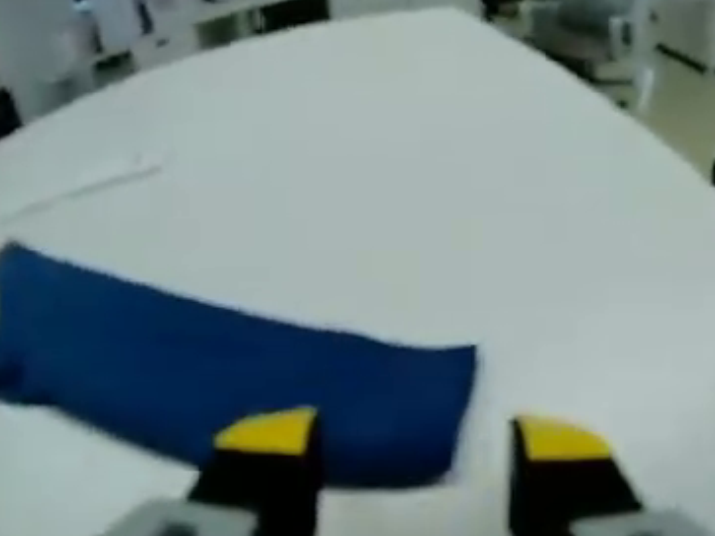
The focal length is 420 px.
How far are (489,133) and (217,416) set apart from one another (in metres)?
0.279

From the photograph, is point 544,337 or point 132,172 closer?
point 544,337

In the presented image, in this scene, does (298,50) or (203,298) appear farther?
(298,50)

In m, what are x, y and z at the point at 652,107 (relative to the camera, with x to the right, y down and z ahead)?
(1.886, -1.001, 2.009)

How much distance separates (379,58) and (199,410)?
513 mm

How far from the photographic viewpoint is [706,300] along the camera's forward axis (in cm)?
15.1

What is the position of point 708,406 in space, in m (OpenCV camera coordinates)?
(0.138, 0.062, 0.116)

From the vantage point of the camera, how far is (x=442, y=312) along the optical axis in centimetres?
18.8

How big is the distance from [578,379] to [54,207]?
0.503 m

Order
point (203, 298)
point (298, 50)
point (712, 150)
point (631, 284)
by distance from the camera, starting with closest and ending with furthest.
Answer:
1. point (631, 284)
2. point (203, 298)
3. point (298, 50)
4. point (712, 150)

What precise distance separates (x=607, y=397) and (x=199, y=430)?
0.167 metres

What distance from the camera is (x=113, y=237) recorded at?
298mm

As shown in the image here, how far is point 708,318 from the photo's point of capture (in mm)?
144

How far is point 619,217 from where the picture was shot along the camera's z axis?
20.8cm

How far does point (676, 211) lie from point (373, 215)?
195 mm

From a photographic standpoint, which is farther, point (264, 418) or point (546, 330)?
point (546, 330)

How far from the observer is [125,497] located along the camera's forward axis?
141mm

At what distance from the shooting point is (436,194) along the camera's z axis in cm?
25.7

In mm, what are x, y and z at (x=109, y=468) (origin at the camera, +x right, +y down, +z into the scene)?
(-118, 96, 152)

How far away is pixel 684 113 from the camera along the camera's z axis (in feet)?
6.235

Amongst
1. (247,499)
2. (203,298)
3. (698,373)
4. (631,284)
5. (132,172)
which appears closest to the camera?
(247,499)

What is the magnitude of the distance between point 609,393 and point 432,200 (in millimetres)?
159

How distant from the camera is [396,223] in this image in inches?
9.54
